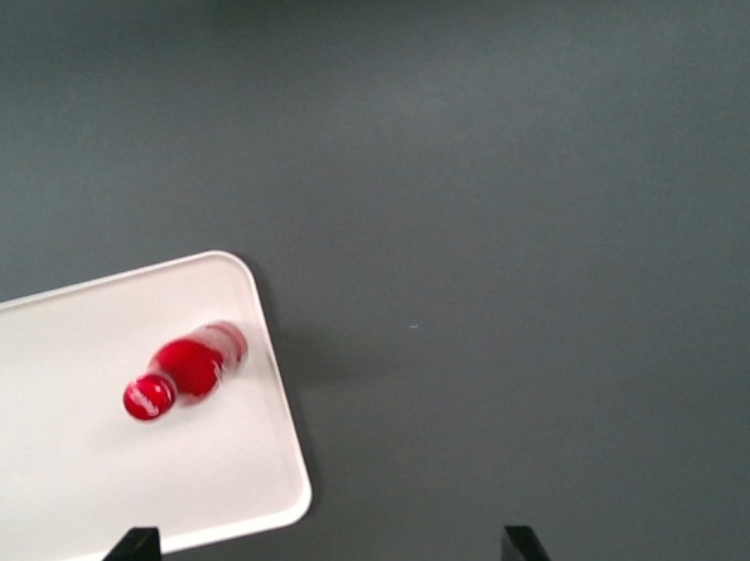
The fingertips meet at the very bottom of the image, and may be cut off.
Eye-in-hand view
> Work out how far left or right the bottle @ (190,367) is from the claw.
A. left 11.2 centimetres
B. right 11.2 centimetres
A
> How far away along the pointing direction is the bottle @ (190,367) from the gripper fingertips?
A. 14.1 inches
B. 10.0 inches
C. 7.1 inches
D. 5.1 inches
B
